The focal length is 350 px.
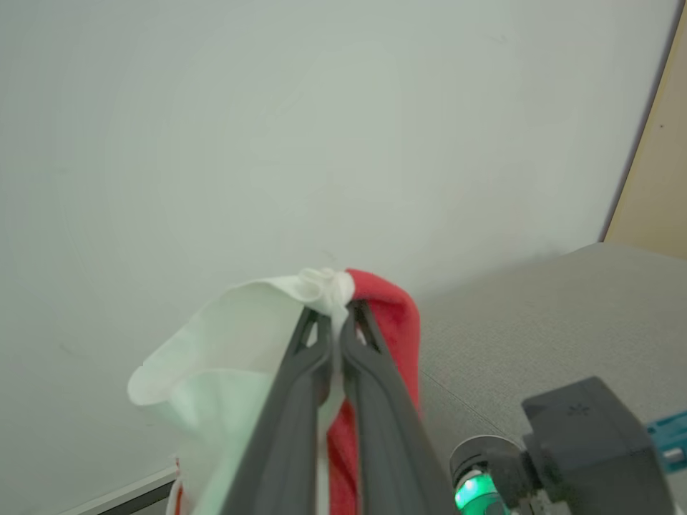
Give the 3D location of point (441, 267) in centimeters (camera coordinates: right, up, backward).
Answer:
(25.7, -2.6, -93.0)

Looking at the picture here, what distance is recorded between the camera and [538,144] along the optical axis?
1.004 m

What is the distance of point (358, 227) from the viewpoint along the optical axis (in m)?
0.711

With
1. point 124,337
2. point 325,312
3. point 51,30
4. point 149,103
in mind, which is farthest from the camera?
point 124,337

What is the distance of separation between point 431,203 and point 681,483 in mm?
611

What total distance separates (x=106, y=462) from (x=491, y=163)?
1.034 metres

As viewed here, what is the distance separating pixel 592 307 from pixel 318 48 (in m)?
0.691

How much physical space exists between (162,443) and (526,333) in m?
0.678

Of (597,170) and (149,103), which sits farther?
(597,170)

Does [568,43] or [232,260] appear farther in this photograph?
[568,43]

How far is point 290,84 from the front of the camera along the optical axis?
0.534 metres

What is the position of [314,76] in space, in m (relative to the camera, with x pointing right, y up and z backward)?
(-0.046, 0.283, -0.553)

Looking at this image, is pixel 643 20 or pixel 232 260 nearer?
pixel 232 260

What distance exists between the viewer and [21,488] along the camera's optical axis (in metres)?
0.472

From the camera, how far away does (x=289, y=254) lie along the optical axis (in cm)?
63.3

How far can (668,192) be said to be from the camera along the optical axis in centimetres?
126.6

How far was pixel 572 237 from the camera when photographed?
1.383 meters

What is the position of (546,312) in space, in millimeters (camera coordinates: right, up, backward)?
(384, -105, -670)

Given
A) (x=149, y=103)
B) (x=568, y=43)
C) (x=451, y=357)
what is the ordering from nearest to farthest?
(x=149, y=103)
(x=451, y=357)
(x=568, y=43)

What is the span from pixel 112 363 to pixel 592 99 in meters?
1.427

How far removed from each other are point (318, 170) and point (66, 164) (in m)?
0.361

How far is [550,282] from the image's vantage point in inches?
31.64

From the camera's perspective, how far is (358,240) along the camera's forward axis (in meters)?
0.721
